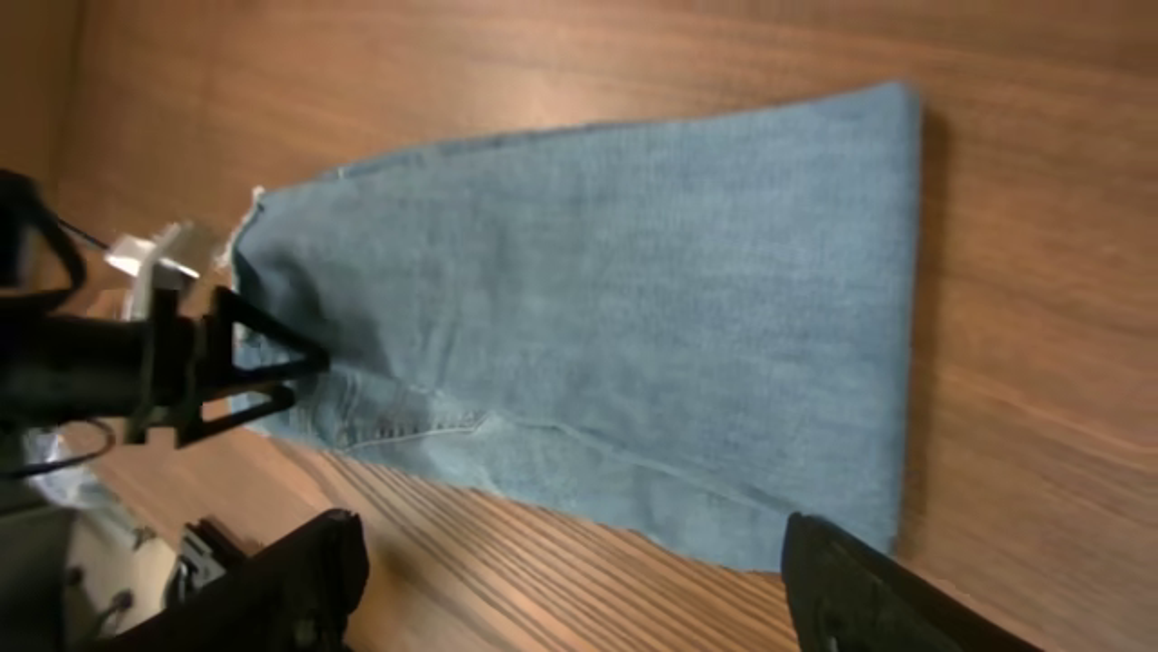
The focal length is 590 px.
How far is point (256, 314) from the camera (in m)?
0.351
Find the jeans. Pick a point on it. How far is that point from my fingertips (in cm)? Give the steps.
Where the fingertips would meet: pixel (571, 540), depth ≈ 9.5 cm
Jeans: pixel (597, 310), depth ≈ 34.2 cm
Forward = object depth - fingertip depth = 34.2 - 9.5 = 24.7 cm
Right of the fingertips ≈ 1.5 cm
Down from the fingertips ≈ -4.3 cm
Distance = √(forward² + right² + down²) = √(24.7² + 1.5² + (-4.3)²) = 25.1 cm
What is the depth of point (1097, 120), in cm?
25.0
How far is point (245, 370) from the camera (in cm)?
33.1
